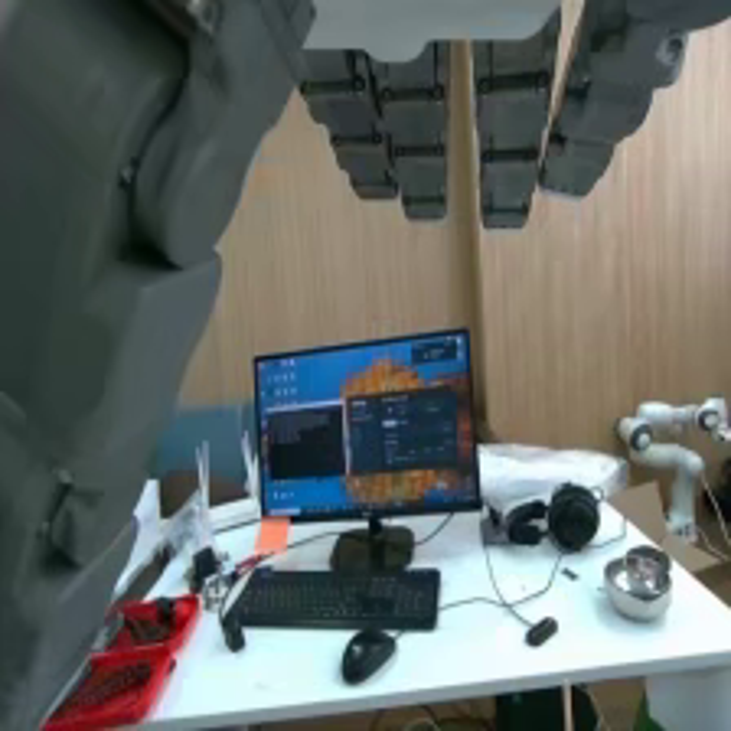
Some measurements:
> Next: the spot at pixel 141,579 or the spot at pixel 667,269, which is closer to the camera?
the spot at pixel 141,579
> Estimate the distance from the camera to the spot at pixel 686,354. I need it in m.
2.58m
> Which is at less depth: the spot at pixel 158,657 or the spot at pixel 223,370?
the spot at pixel 158,657
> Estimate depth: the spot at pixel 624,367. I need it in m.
2.56m
